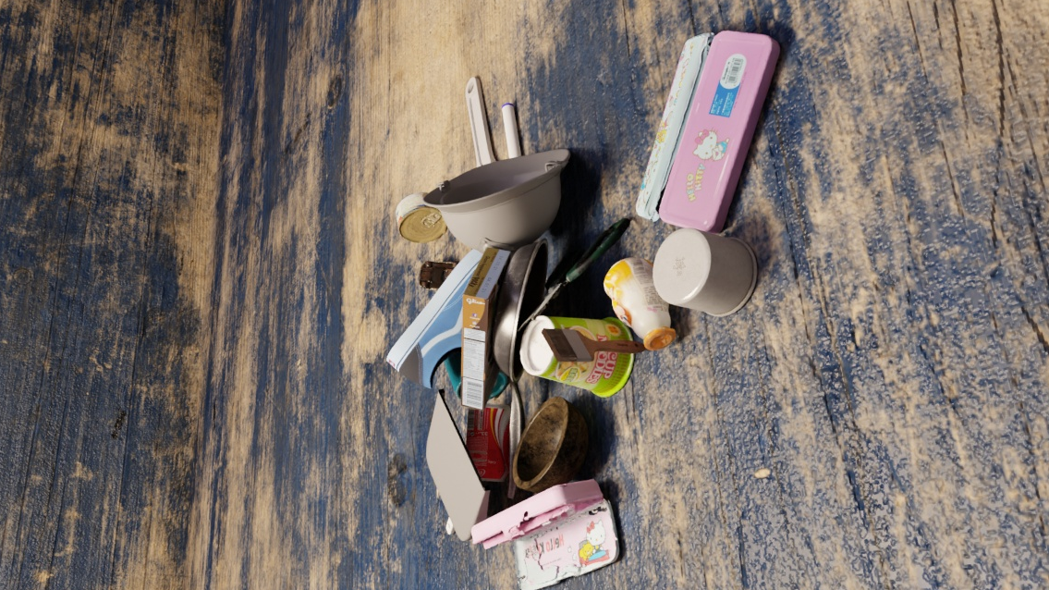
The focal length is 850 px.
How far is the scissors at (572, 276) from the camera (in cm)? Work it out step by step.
Edges: (630, 217), (518, 329)
Physical size parallel to the image plane ~ 19.0 cm
Apparent size = sqrt((630 - 518)**2 + (329 - 217)**2) = 158 px
Distance from the camera = focal length * physical size / apparent size = 850 * 19.0 / 158 = 102.2 cm
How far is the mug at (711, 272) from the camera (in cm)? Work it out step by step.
Edges: (652, 272), (757, 272)
Physical size parallel to the image plane ~ 11.0 cm
Apparent size = 757 - 652 = 105 px
Distance from the camera = focal length * physical size / apparent size = 850 * 11.0 / 105 = 89.0 cm
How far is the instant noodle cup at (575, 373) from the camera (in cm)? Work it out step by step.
Edges: (520, 356), (634, 356)
Physical size parallel to the image plane ~ 13.6 cm
Apparent size = 634 - 520 = 114 px
Distance from the camera = focal length * physical size / apparent size = 850 * 13.6 / 114 = 101.4 cm
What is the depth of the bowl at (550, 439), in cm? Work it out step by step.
Edges: (550, 398), (550, 487)
Physical size parallel to the image plane ~ 11.0 cm
Apparent size = 487 - 398 = 89 px
Distance from the camera = focal length * physical size / apparent size = 850 * 11.0 / 89 = 105.1 cm
